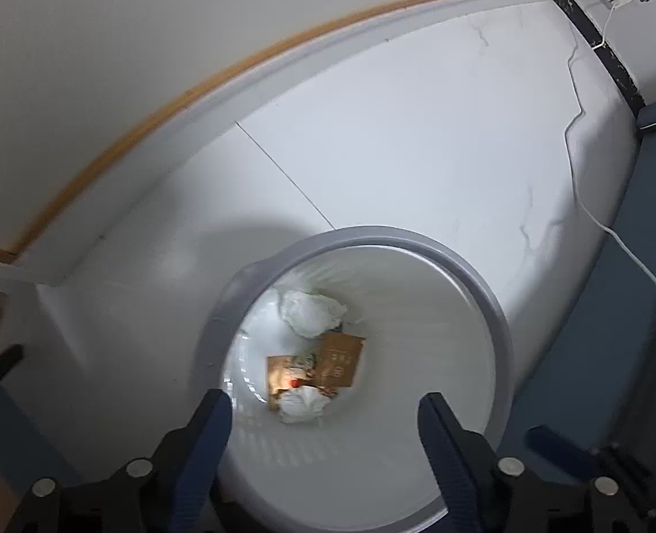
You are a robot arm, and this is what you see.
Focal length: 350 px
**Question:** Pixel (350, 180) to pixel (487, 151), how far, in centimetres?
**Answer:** 26.2cm

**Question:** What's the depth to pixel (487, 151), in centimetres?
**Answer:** 52.4cm

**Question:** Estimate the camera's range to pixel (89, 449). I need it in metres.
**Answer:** 0.305m

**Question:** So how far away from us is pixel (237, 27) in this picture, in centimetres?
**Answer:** 23.0cm

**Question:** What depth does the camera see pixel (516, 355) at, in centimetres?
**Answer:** 49.3cm

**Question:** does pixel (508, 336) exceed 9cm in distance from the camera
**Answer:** yep

